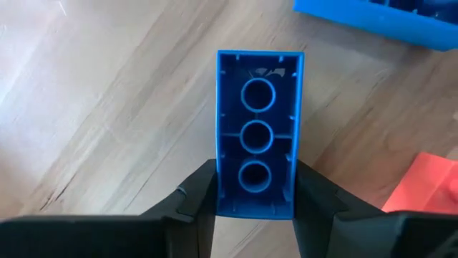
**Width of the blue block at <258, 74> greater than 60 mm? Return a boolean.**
false

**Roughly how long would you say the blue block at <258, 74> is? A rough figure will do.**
63 mm

